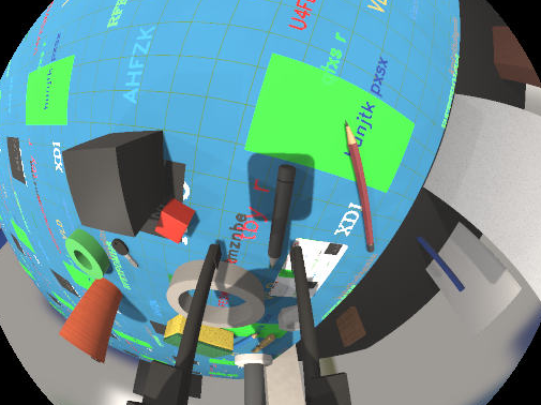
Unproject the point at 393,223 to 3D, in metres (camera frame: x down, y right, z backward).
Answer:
(0.020, 0.120, -0.152)

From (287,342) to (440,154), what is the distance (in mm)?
1641

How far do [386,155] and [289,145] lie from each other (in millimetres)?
76

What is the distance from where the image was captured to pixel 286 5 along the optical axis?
66 millimetres

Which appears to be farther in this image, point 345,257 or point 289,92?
point 345,257

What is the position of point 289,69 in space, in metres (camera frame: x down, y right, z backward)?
(-0.078, 0.011, -0.088)

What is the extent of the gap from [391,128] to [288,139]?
7.9 cm

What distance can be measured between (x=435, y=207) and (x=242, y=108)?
6.643 feet

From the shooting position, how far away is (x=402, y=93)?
95 mm

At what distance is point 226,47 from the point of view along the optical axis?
79 millimetres

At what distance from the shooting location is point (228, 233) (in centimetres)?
14.1

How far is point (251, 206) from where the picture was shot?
0.13 meters

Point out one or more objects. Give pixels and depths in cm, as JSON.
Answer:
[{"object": "pencil", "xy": [361, 185], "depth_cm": 12.2}, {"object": "marker", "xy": [281, 210], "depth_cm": 12.1}, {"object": "block", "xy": [117, 180], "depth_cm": 6.4}, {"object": "card", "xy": [315, 263], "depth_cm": 16.4}, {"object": "nut", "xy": [288, 317], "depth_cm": 19.0}, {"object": "key", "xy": [123, 250], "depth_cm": 14.1}]

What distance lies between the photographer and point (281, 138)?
109mm

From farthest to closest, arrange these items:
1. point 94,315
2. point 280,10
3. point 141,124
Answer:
point 94,315
point 141,124
point 280,10

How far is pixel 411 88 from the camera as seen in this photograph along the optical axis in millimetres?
92

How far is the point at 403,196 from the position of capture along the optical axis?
0.14 m

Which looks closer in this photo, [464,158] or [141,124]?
[141,124]
